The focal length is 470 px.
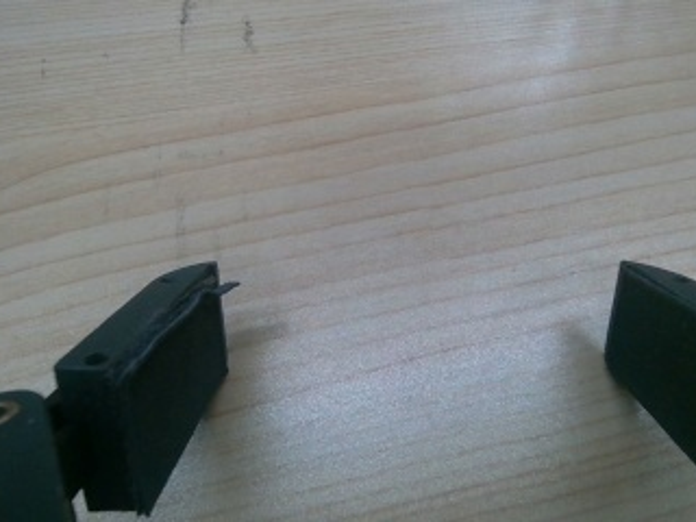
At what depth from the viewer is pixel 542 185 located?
0.409ft

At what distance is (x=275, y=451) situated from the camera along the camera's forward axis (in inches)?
3.89

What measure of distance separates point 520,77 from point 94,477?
14.5 centimetres

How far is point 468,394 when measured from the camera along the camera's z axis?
102mm

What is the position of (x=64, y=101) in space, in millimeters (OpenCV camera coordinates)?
(-85, -48, 145)

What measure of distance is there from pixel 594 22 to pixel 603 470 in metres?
0.14

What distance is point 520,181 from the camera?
125 mm

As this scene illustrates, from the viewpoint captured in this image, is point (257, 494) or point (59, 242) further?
point (59, 242)

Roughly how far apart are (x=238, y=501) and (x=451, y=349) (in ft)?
0.18

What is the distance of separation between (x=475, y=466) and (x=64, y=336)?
97mm

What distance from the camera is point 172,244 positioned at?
12.1 cm

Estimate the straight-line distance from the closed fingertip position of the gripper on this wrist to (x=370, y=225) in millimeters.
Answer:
20

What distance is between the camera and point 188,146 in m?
0.14

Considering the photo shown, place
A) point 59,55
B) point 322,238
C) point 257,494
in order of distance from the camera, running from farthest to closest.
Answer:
point 59,55 → point 322,238 → point 257,494

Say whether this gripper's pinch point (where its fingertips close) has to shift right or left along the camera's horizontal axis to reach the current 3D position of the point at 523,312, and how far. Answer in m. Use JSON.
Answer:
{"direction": "right", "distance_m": 0.027}

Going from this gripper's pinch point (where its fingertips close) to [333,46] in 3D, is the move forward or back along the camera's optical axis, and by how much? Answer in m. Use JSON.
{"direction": "forward", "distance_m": 0.038}

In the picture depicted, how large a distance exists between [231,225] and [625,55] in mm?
132

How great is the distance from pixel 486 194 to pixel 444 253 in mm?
21

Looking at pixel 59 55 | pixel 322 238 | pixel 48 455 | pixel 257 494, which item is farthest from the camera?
pixel 59 55

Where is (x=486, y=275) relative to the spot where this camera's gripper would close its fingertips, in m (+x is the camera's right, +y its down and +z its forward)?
(0.019, -0.004, 0.001)

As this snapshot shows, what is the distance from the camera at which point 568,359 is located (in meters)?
0.10

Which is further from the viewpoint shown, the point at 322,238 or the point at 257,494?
the point at 322,238

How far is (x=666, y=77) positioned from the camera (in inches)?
5.51

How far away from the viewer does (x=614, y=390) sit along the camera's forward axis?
101 mm

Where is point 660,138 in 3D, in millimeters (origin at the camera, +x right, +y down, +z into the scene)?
(89, -35, 130)

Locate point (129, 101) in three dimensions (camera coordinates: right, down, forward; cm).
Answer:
(-6.5, -4.8, 14.4)

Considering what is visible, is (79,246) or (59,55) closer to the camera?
(79,246)
